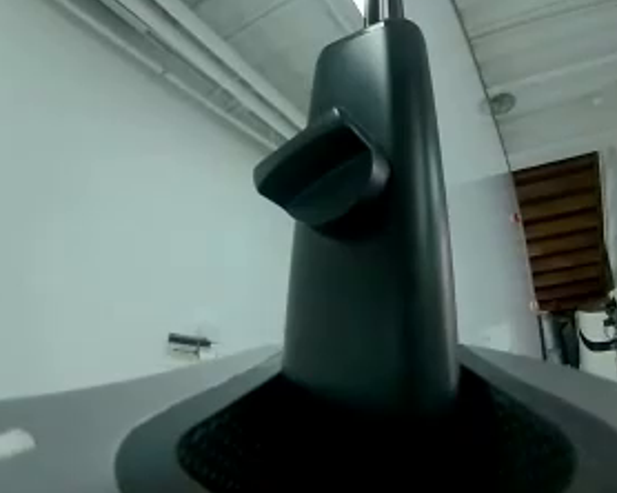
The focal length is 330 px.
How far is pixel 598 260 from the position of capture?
9.577 ft

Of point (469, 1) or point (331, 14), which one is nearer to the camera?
point (469, 1)

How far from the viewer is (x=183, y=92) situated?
1.91 meters

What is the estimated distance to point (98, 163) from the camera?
149.7 cm

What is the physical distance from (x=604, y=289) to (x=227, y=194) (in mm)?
4185

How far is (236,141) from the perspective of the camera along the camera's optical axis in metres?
2.22

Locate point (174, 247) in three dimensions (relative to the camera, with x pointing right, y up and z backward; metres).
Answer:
(-0.711, -0.017, -1.785)

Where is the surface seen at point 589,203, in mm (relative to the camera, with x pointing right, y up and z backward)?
(2801, 345, -2610)

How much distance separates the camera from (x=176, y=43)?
155.2 centimetres

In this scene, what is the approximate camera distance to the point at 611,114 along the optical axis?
1808 millimetres

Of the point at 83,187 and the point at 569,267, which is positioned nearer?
the point at 83,187

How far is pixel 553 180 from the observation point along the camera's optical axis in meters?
2.68

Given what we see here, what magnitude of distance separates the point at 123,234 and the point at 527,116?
9.422 ft

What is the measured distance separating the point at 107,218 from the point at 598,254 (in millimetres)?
4345

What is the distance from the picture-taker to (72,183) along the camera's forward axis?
1.39m

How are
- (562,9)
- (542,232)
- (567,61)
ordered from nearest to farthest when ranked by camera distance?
(562,9)
(567,61)
(542,232)

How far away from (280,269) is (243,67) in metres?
1.34

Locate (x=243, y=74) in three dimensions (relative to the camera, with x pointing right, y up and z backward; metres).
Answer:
(-0.388, 0.922, -1.697)

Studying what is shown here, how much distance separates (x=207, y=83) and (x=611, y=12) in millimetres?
2538

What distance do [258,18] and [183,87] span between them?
589 mm

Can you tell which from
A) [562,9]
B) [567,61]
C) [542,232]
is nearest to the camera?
[562,9]

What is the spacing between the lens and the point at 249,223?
87.77 inches
